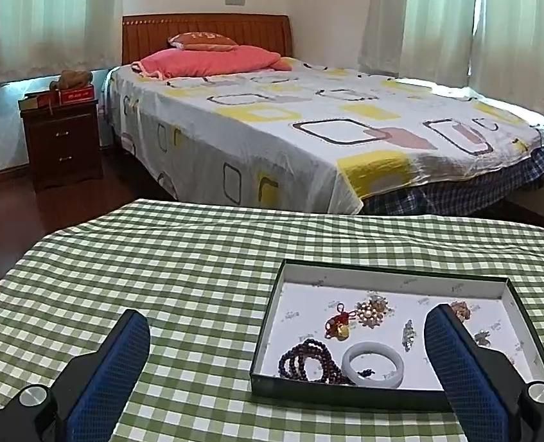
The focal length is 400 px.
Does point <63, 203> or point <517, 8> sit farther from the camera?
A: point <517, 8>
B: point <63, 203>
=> B
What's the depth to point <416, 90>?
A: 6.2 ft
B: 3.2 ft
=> A
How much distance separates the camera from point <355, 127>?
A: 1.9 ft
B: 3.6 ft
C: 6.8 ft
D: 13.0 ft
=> B
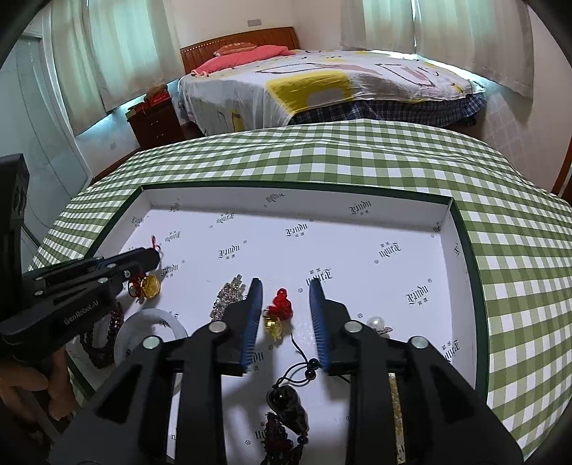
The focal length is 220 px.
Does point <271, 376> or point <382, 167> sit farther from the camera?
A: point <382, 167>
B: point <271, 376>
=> A
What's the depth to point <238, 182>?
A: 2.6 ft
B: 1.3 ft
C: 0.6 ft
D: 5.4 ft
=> C
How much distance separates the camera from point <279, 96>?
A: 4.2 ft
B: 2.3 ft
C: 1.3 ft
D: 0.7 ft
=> C
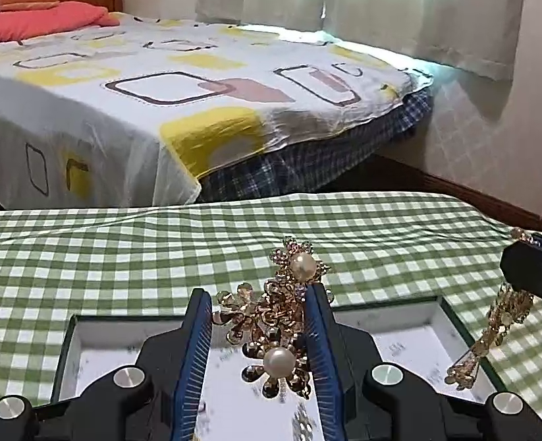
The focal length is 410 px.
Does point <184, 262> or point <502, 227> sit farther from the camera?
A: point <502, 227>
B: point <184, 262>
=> A
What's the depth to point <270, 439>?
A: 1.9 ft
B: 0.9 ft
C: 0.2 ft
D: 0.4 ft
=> B
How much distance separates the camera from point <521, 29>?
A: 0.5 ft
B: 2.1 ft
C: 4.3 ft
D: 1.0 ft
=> C
